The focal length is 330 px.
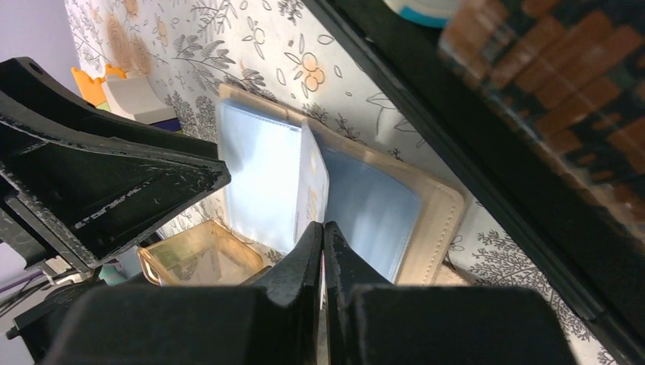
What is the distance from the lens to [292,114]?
0.18m

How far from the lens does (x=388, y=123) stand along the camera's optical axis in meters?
0.14

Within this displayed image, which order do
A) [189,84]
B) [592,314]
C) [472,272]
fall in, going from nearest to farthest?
[592,314], [472,272], [189,84]

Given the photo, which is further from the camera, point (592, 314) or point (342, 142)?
point (342, 142)

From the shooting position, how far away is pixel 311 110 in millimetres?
168

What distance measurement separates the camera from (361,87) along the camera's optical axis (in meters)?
0.14

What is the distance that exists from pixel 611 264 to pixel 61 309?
1.402 feet

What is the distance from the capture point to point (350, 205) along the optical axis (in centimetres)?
16.3

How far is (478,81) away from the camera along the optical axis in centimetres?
5.5

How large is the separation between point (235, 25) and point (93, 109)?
0.10 m

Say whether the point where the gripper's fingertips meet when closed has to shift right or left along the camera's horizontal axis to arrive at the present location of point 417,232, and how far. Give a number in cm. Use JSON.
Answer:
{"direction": "right", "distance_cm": 4.2}

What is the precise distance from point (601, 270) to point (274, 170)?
156 mm

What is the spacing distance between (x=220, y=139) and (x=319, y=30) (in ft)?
0.33

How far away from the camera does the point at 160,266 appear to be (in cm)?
24.0

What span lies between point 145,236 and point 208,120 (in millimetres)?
97

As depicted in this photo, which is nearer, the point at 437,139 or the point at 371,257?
the point at 437,139

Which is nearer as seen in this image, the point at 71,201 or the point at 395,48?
the point at 395,48

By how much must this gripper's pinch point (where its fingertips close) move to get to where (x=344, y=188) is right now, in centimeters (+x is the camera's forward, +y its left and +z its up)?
(1.3, -1.0, 1.7)

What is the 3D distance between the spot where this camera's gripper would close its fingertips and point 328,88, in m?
0.07

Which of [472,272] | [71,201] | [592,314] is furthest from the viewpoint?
[71,201]

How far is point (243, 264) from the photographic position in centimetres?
27.1

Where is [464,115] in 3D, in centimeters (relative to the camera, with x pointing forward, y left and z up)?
(6.9, -2.9, 1.5)

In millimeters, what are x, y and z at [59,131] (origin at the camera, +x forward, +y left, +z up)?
(146, 119, 24)

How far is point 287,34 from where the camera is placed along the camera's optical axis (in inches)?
6.26

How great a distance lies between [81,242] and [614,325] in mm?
201

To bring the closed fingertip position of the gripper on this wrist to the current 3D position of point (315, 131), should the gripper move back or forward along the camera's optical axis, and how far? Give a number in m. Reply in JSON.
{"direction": "forward", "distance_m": 0.019}

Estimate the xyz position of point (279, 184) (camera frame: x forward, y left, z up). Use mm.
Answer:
(195, 27, 1)
